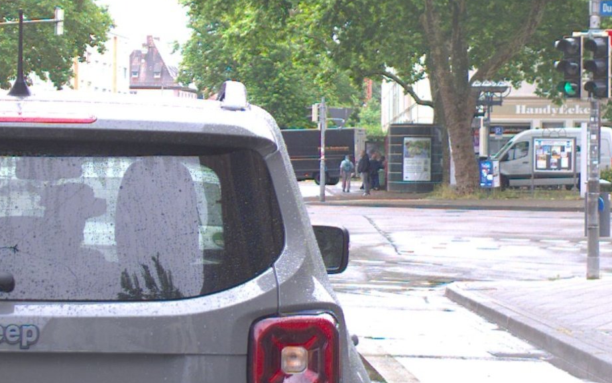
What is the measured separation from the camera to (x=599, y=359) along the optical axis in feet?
56.5

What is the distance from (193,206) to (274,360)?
385 mm

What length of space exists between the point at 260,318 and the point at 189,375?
0.66ft

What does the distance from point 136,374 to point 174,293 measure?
193 mm

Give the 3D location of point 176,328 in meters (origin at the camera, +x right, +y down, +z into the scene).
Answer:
(-0.28, 0.30, 4.94)

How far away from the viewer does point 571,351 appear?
18.5 metres

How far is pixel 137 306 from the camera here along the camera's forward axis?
16.3ft

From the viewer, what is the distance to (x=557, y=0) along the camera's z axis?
76373 mm

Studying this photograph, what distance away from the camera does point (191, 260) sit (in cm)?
503

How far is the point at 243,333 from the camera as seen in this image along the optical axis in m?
5.05

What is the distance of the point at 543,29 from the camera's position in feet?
252

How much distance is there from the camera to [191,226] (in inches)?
199

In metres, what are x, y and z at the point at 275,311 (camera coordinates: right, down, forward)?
(-0.07, 0.27, 5.06)

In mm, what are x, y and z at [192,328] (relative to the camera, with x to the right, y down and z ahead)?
(-247, 297, 4956)

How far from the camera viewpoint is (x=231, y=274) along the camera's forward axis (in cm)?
515
